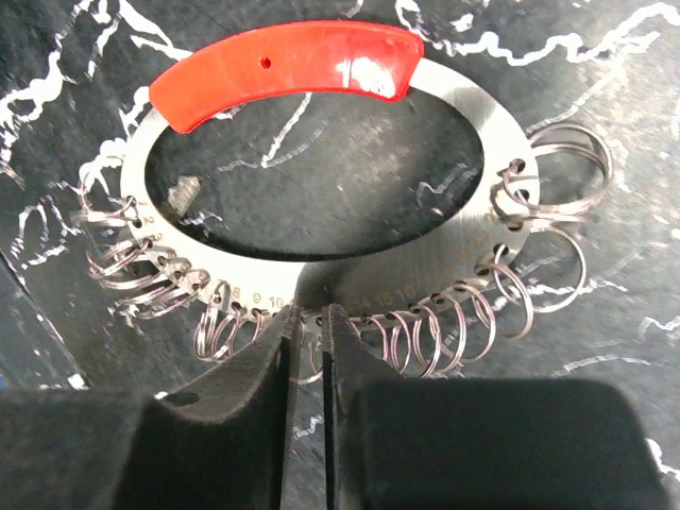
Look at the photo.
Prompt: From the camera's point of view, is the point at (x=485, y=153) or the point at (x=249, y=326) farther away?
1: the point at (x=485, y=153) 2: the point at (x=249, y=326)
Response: 2

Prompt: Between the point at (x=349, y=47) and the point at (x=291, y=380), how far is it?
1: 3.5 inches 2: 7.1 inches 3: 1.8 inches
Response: 1

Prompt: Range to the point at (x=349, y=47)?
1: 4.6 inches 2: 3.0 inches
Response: 1

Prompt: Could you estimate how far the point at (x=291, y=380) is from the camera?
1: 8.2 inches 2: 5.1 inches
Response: 2

